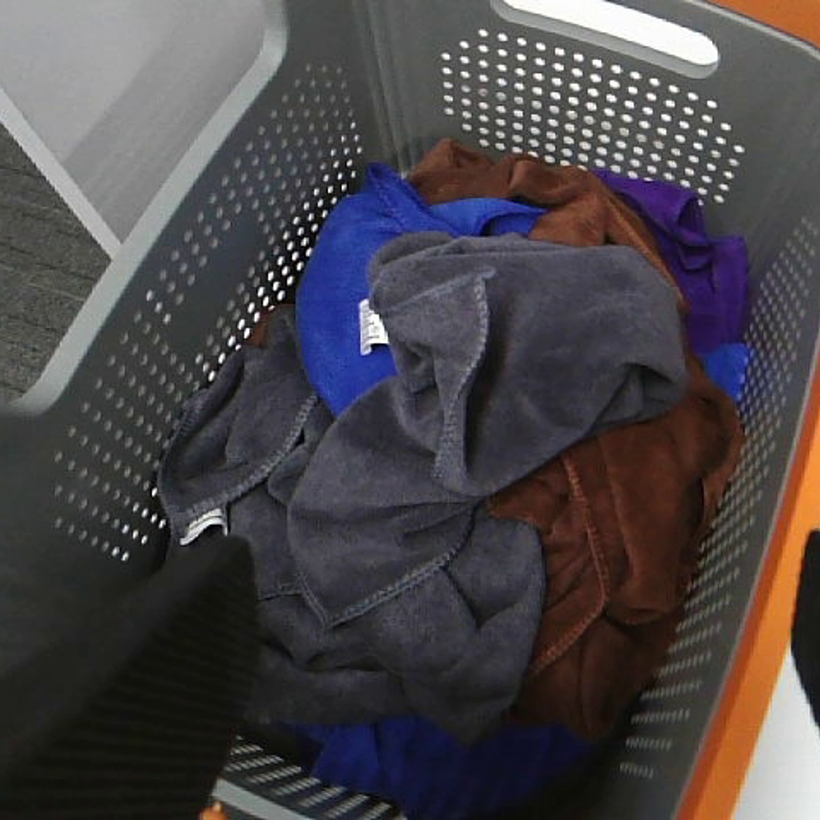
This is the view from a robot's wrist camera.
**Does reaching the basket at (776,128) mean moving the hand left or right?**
right

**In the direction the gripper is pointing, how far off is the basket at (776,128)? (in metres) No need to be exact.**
0.32 m

